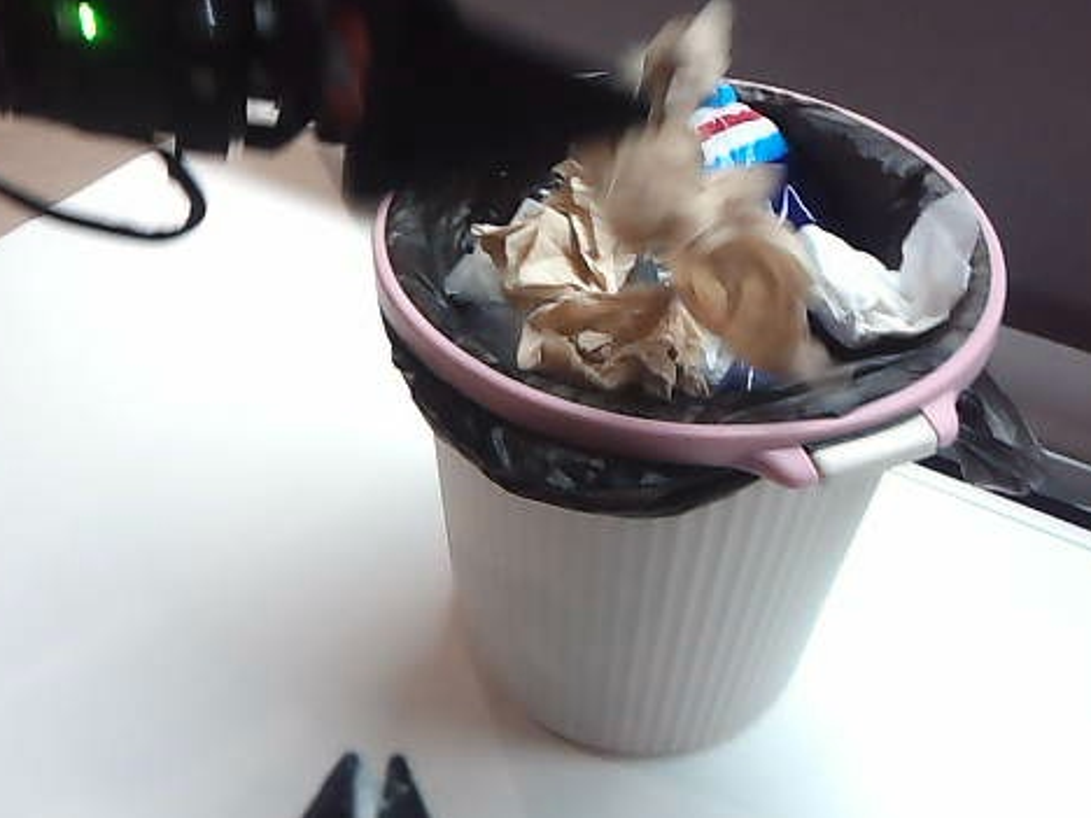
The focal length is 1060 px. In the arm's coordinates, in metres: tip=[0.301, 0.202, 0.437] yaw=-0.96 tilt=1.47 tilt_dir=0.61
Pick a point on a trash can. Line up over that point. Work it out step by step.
Trash can: pixel (649, 576)
Going straight down, the gripper lands: below the image
Gap right in the image ≈ 0.063 m
Gap up in the image ≈ 0.224 m
Image right, in the arm's axes = (cos(yaw), sin(yaw)) = (cos(-0.96), sin(-0.96)) = (0.574, -0.819)
Image up, in the arm's axes = (-sin(yaw), cos(yaw)) = (0.819, 0.574)
Move = gap right · image right + gap up · image up = 0.063 · (0.574, -0.819) + 0.224 · (0.819, 0.574) = (0.220, 0.077) m
Goal = tip + move = (0.301, 0.202) + (0.220, 0.077) = (0.521, 0.279) m
Distance to move = √(0.220² + 0.077²) = 0.233 m
Lined up before moving (within 0.02 m)? 0.233 ≥ 0.02, so no
